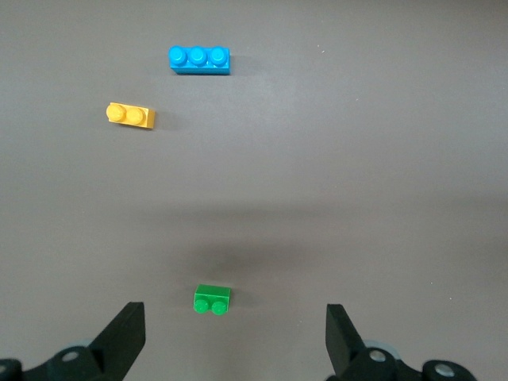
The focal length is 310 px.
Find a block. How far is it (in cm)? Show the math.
Location: (198, 59)
Edges: (169, 59), (229, 60)
Apparent span = √((229 - 169)² + (60 - 59)²) = 60 px
Real span ≈ 9.3 cm
Distance from the camera = focal length · real span / apparent span = 310 · 9.3 / 60 = 48.0 cm
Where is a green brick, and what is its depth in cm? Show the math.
Location: (212, 298)
Edges: (195, 298), (228, 302)
Apparent span = √((228 - 195)² + (302 - 298)²) = 33 px
Real span ≈ 6.2 cm
Distance from the camera = focal length · real span / apparent span = 310 · 6.2 / 33 = 58.2 cm
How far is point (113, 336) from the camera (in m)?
0.123
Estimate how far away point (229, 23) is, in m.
0.512
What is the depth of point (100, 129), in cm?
53.6
